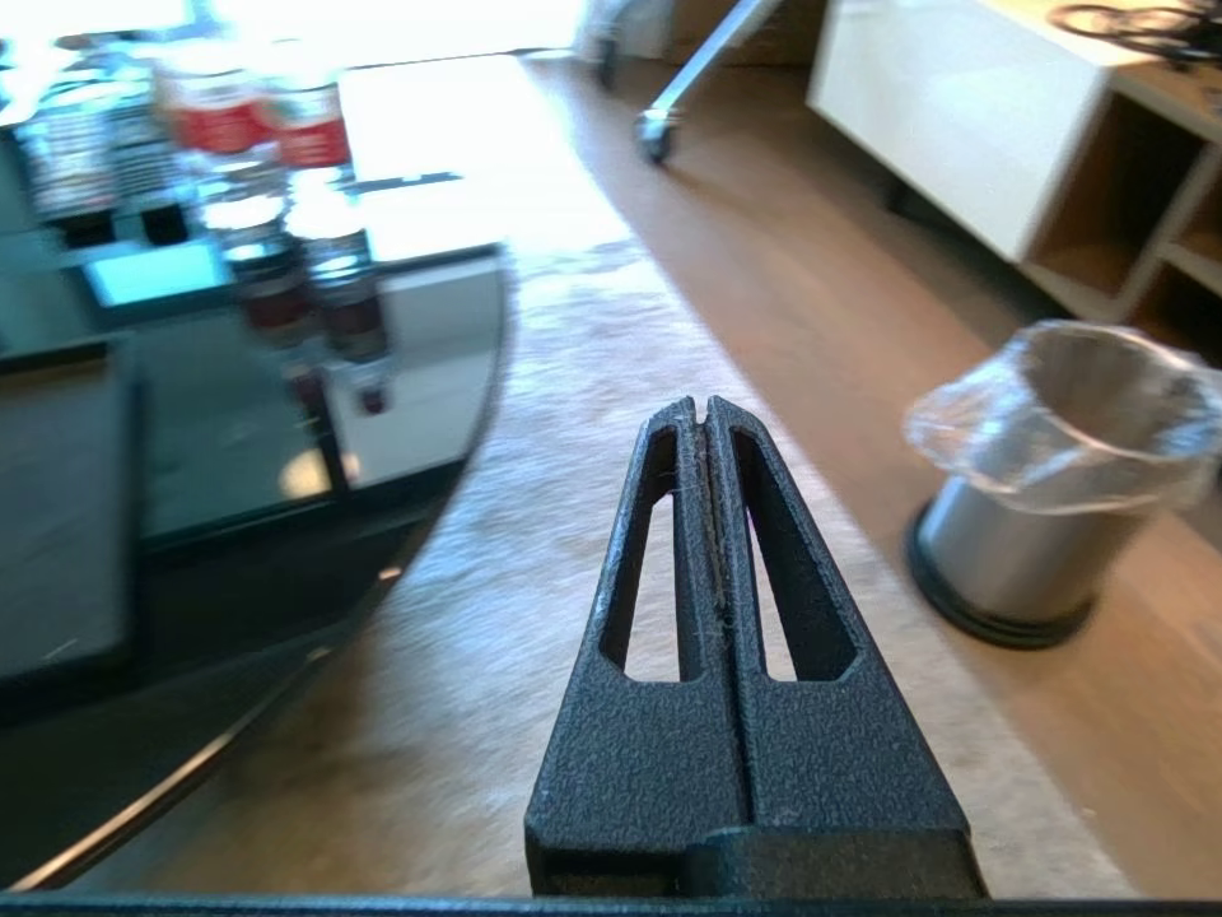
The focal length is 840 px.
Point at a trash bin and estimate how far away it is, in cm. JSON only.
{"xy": [1090, 454], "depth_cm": 73.5}
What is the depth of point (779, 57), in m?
2.142
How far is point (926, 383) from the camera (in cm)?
127.8
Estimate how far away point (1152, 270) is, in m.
1.096
